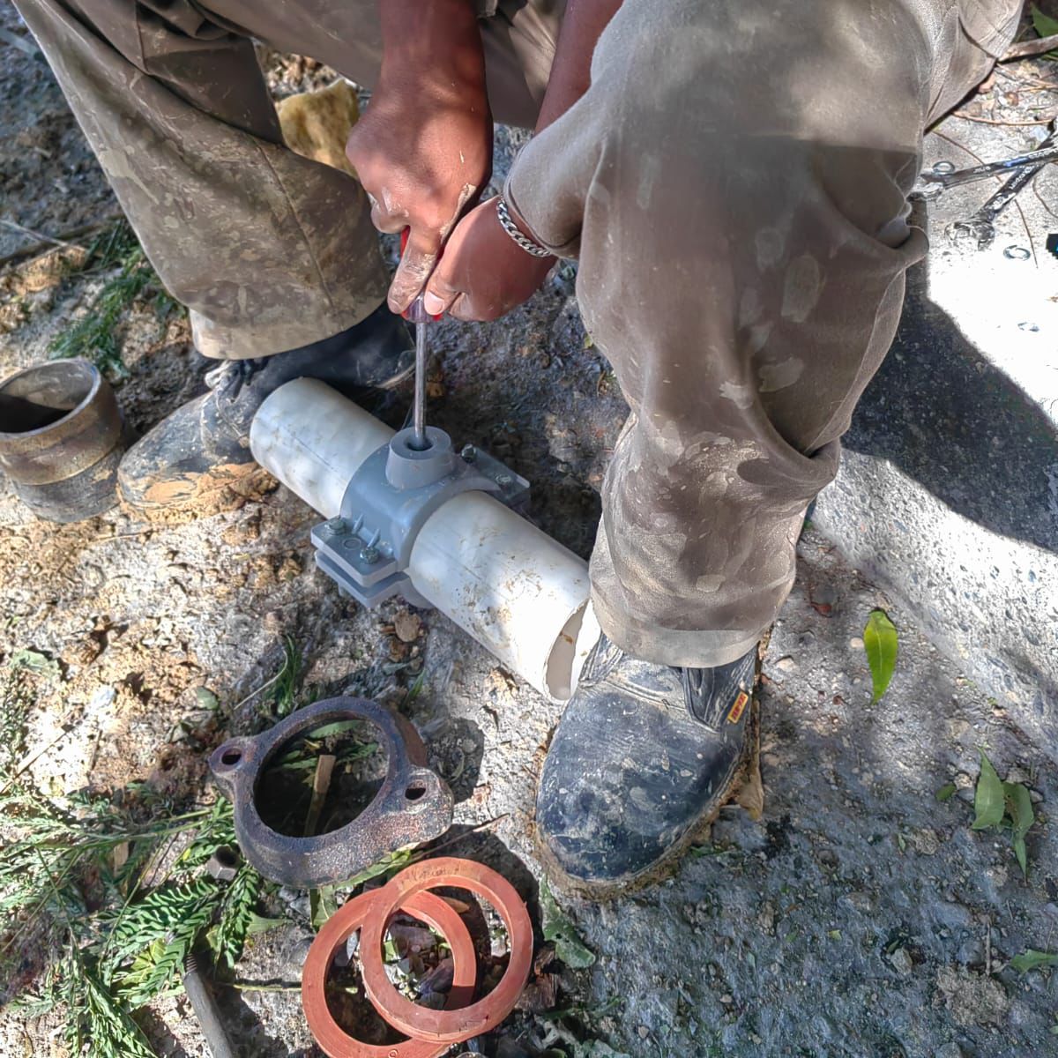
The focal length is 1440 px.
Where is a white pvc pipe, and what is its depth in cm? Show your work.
Pixel: (450, 544)
Endpoints: (265, 401), (586, 655)
Apparent size = √((586 − 265)² + (655 − 401)²) = 409 px
True size ≈ 25.9 cm
Depth = focal length × true size / apparent size = 1440 × 25.9 / 409 = 91.2 cm
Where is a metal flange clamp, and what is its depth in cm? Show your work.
Pixel: (366, 832)
Endpoints: (233, 805), (450, 793)
Apparent size = √((450 − 233)² + (805 − 793)²) = 217 px
True size ≈ 12.8 cm
Depth = focal length × true size / apparent size = 1440 × 12.8 / 217 = 84.9 cm
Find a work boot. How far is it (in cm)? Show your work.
Pixel: (229, 406)
Endpoints: (122, 499), (403, 324)
Apparent size = √((403 − 122)² + (499 − 324)²) = 331 px
True size ≈ 24.7 cm
Depth = focal length × true size / apparent size = 1440 × 24.7 / 331 = 107.5 cm
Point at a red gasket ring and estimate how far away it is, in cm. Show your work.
Pixel: (467, 1014)
Endpoints: (429, 1039), (461, 859)
Apparent size = √((461 − 429)² + (1039 − 859)²) = 183 px
True size ≈ 10.2 cm
Depth = focal length × true size / apparent size = 1440 × 10.2 / 183 = 80.3 cm
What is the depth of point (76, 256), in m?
1.303
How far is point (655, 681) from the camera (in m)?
0.844
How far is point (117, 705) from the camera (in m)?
0.973
